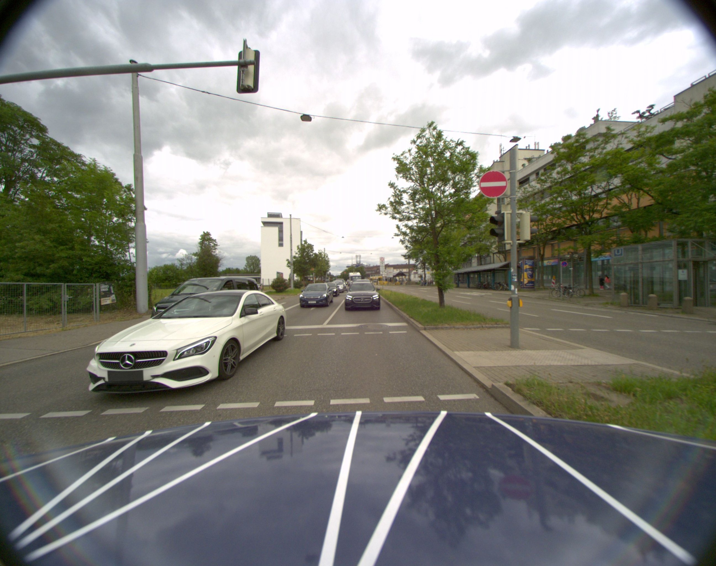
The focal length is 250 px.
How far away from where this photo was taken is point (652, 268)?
15.1m

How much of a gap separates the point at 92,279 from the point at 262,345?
442 inches

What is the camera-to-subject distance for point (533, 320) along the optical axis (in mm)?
10150

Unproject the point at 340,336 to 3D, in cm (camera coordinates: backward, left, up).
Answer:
(-765, 57, -154)

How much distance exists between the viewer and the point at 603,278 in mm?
27971

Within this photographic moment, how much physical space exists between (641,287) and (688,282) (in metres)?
2.40

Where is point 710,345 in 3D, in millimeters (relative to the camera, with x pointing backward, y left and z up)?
(-6380, -8905, -1520)

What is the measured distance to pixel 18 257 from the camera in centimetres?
927

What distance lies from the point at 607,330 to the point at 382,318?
7.58 m

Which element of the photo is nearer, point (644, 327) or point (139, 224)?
point (644, 327)

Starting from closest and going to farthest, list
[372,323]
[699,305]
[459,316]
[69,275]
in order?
[459,316]
[372,323]
[69,275]
[699,305]

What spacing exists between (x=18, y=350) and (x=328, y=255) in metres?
63.9

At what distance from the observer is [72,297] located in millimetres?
10743

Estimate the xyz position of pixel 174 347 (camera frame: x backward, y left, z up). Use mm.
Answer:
(-3577, 2637, -875)

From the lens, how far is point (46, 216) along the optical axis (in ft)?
33.0

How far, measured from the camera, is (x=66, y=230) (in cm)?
1054

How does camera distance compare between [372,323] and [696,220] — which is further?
[696,220]

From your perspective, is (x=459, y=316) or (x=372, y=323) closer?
(x=459, y=316)

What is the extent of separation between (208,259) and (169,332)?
6697 centimetres

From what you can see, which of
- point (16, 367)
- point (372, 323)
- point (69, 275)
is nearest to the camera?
point (16, 367)

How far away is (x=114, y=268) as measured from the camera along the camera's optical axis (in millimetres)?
11424

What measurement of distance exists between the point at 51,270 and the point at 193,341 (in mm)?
11129

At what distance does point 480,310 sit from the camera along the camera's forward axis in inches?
538
